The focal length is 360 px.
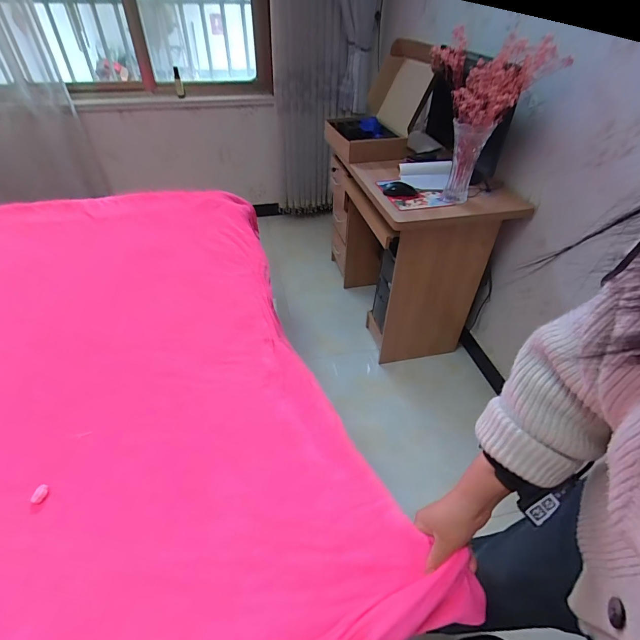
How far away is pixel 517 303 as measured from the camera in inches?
54.31

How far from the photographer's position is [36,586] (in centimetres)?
57.6

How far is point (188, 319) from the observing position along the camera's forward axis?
1043 mm

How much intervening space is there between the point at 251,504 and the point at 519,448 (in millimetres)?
389

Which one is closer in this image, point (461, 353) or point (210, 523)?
point (210, 523)

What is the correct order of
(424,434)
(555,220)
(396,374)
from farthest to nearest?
(396,374) > (424,434) > (555,220)

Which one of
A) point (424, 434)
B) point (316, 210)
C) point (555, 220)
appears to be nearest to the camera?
point (555, 220)

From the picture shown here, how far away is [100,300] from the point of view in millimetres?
1120

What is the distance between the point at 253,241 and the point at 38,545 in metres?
1.10

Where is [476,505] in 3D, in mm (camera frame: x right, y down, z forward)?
(202, 238, 467)

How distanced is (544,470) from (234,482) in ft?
1.48

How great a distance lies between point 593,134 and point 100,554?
1.42 m

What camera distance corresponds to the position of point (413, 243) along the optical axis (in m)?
1.27

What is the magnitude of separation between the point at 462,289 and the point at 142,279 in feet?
4.20

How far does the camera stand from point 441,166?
134.1 centimetres

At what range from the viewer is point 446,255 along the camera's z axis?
139.2cm

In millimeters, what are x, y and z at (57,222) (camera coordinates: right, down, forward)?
(-1101, -407, 1525)

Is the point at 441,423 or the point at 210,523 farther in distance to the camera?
the point at 441,423

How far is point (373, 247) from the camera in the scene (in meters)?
1.73

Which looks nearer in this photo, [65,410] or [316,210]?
[65,410]

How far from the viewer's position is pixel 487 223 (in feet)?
4.06

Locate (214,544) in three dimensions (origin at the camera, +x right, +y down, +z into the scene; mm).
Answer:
(-159, 339, 548)

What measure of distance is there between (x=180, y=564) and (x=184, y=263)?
0.94 metres
